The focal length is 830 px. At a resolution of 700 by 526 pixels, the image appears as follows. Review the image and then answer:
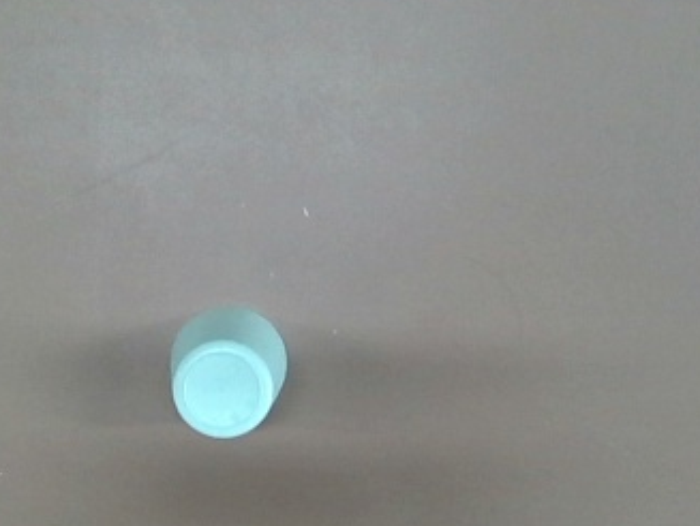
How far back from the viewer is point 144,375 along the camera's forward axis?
0.533 metres

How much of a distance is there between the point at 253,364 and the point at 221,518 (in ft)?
0.492

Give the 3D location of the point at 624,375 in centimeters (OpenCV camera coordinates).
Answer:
(17.9, 7.5, 56.5)

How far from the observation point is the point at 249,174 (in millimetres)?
531

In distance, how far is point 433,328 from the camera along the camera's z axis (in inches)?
21.65

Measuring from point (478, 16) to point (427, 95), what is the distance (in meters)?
0.058

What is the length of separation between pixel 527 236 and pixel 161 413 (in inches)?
10.45

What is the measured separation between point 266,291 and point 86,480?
0.578ft

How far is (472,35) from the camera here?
0.538 meters

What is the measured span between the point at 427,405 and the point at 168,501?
0.608ft

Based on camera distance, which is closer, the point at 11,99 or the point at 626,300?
the point at 11,99

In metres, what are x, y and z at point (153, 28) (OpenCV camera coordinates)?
(-0.124, -0.147, 0.518)

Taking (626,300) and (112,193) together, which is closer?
(112,193)

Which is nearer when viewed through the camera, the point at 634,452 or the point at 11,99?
the point at 11,99

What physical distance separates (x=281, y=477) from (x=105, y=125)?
258 millimetres

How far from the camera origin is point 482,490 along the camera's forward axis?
56.2cm

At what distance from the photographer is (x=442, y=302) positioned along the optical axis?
1.802 ft

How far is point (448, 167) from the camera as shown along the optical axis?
1.782 ft

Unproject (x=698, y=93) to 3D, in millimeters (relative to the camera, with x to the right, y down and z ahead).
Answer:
(218, -106, 555)

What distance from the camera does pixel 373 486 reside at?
21.81 inches

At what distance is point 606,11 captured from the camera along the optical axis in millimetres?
546
